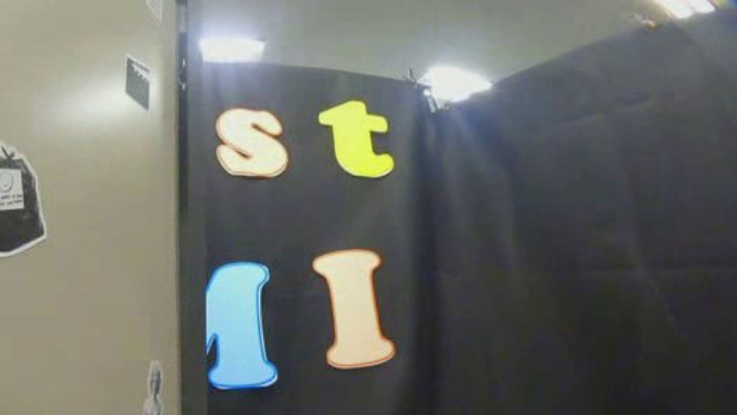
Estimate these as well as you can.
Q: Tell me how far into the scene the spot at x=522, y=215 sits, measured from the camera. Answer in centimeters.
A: Approx. 108.8 cm
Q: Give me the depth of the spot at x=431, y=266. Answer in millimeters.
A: Approx. 1200 mm
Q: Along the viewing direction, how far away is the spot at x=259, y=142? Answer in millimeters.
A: Approx. 1175 mm
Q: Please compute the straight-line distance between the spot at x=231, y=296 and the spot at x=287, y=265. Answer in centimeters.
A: Approx. 16.2 cm
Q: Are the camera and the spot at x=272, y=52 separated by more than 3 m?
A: No
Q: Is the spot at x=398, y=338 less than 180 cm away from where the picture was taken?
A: Yes
